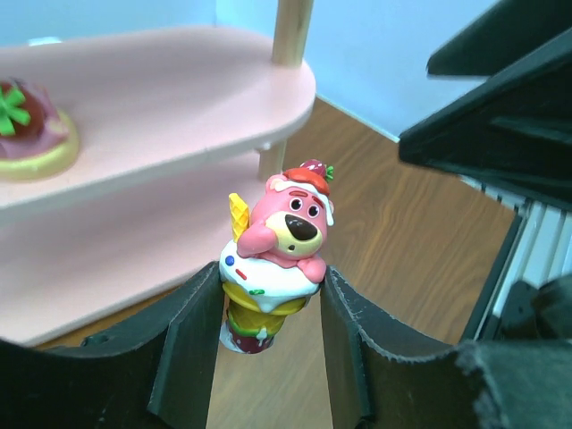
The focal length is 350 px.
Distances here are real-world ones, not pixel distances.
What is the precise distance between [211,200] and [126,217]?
9.9cm

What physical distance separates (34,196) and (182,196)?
0.225m

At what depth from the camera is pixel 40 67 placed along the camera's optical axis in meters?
0.277

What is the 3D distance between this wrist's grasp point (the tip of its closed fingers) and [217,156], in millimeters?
140

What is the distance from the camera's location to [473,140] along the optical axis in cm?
12.5

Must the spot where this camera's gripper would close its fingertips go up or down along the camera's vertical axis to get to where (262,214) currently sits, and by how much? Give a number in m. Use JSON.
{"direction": "up", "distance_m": 0.025}

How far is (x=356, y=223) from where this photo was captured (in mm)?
480

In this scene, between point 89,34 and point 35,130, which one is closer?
point 35,130

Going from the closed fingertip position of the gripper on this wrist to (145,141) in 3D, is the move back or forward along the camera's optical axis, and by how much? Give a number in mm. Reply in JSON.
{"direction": "forward", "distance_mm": 97}

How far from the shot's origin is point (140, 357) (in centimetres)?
6.3

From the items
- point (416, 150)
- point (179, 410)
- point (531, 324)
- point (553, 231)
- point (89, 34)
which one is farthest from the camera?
point (89, 34)

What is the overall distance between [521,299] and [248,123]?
0.394 meters

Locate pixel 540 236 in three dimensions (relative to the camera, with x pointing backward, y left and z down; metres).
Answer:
(-0.510, -0.368, 0.028)

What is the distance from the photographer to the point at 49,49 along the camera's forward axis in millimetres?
293

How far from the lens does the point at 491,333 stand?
0.399 meters

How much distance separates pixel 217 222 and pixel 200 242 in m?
0.033

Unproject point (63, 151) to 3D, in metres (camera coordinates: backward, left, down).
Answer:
(-0.213, 0.141, -0.041)

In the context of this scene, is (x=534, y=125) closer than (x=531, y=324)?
Yes

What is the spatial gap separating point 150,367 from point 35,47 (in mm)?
340

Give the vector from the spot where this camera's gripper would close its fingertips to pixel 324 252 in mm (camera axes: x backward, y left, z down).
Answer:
(-295, -50, 20)

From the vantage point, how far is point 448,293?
43.4 centimetres

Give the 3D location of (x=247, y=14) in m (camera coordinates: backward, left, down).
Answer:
(-0.726, 0.094, -0.425)

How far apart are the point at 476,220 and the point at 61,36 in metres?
0.724

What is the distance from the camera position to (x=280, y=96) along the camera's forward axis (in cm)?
30.2

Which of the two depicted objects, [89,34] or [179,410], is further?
[89,34]

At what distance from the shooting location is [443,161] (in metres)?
0.135

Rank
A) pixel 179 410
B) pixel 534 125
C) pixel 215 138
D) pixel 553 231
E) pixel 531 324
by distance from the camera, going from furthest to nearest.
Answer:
1. pixel 553 231
2. pixel 531 324
3. pixel 215 138
4. pixel 534 125
5. pixel 179 410
